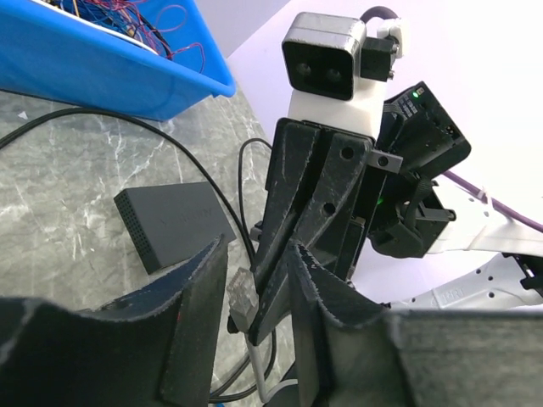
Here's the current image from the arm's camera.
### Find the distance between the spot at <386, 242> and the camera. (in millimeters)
299 mm.

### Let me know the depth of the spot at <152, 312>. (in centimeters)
6.7 cm.

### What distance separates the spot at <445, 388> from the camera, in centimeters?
2.9 cm.

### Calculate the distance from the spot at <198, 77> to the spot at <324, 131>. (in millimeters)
288 mm.

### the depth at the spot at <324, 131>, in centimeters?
19.5 cm.

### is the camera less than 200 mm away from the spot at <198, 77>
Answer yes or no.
No.

